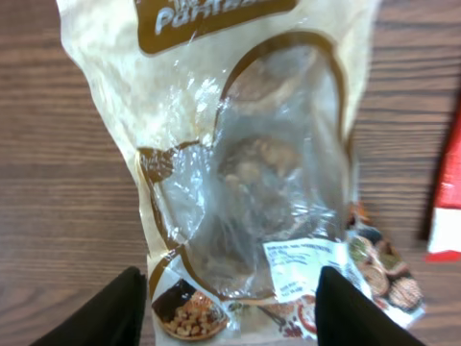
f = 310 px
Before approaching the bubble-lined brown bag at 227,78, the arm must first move 0.001m right and 0.049m up.
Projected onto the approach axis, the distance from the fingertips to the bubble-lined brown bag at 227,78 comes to 0.075m.
